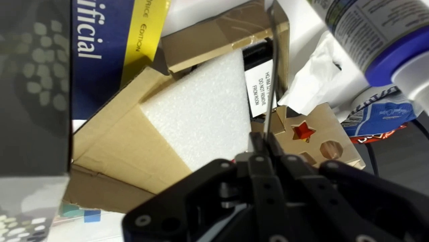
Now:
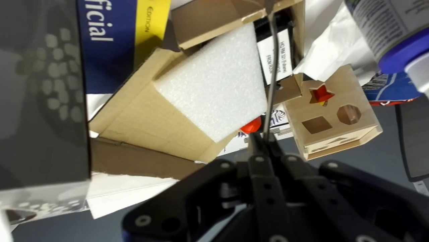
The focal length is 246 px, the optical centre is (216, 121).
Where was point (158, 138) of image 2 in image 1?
[139, 171]
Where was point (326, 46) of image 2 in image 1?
[308, 78]
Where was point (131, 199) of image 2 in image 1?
out of view
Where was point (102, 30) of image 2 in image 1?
[91, 46]
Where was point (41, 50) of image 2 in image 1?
[28, 35]
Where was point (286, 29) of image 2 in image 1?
[271, 60]
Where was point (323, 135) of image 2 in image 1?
hidden
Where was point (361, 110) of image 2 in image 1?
[342, 145]
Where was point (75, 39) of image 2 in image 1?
[66, 31]
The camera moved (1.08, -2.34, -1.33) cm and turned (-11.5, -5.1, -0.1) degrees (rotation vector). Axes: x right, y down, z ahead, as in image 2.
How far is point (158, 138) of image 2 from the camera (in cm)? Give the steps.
In image 1: (139, 171)
Lens distortion: small
With the camera's turn undone = (139, 171) rotated by (11.5, 5.1, 0.1) degrees = (164, 120)
Disparity in y = 120 - 138 = -18 px
Pixels from centre = 120 - 121 = -1 px
Depth = (focal length * move down - pixels from centre * move ahead) / disparity = (246 * (-2.34) - (-1) * (-1.33)) / (-18) = (-575.64 - 1.33) / (-18) = -576.97 / (-18) = 32.1 cm
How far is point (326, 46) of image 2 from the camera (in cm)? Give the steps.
In image 1: (308, 78)
Lens distortion: small
With the camera's turn undone = (308, 78) rotated by (11.5, 5.1, 0.1) degrees = (341, 22)
Disparity in y = 22 - 46 = -24 px
Pixels from centre = 22 - 121 = -99 px
Depth = (focal length * move down - pixels from centre * move ahead) / disparity = (246 * (-2.34) - (-99) * (-1.33)) / (-24) = (-575.64 - 131.67) / (-24) = -707.31 / (-24) = 29.5 cm
